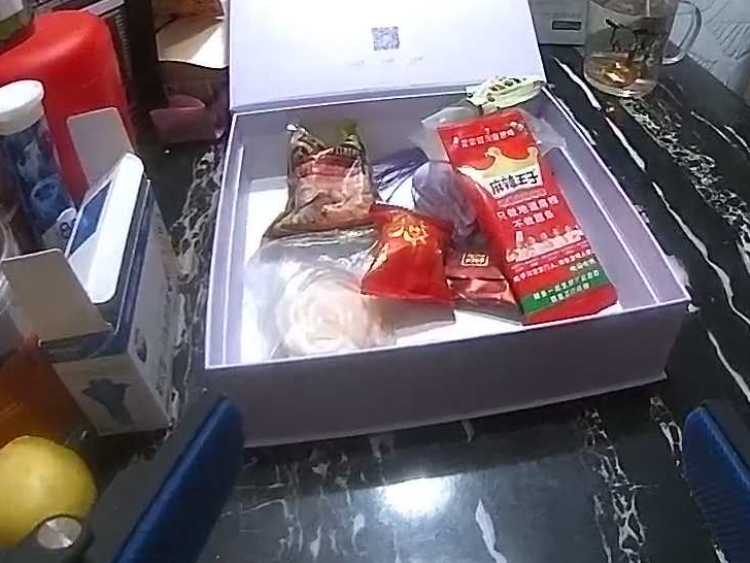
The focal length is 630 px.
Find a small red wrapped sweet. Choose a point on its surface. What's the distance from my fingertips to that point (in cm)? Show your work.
Where the fingertips would meet: pixel (455, 393), depth ≈ 13.1 cm
Small red wrapped sweet: pixel (404, 257), depth ≈ 33.1 cm
Forward = object depth − fingertip depth = 33.1 − 13.1 = 20.0 cm
Right of the fingertips ≈ -2.7 cm
Down from the fingertips ≈ -2.0 cm
Distance = √(forward² + right² + down²) = √(20.0² + (-2.7)² + (-2.0)²) = 20.3 cm
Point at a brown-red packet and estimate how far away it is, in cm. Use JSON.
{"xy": [322, 174], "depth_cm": 37.2}
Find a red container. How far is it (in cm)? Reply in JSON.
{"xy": [57, 78], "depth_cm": 27.2}
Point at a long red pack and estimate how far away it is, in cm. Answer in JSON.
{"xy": [541, 211], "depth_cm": 35.7}
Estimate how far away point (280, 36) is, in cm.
41.9
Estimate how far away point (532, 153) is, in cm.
37.9
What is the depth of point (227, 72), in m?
0.45
